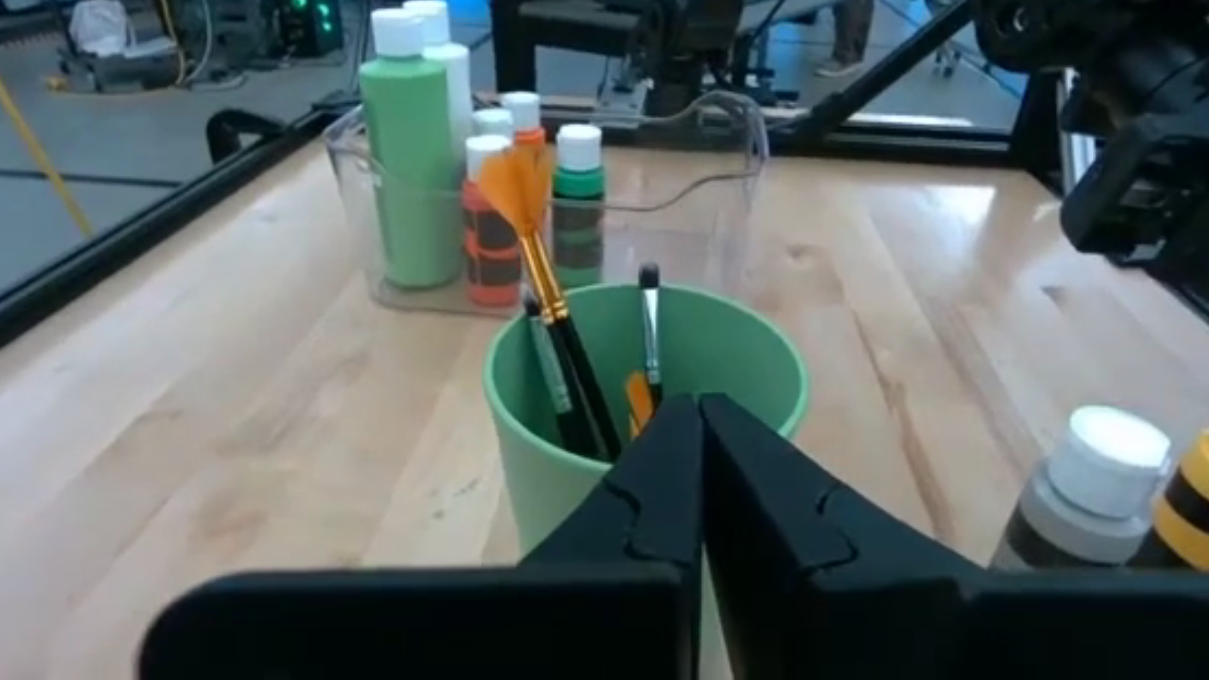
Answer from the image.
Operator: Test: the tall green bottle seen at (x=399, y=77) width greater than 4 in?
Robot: No.
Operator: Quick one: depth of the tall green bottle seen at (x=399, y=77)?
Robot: Approximately 39.4 cm.
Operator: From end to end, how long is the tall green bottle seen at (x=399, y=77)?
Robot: That's around 16.1 cm.
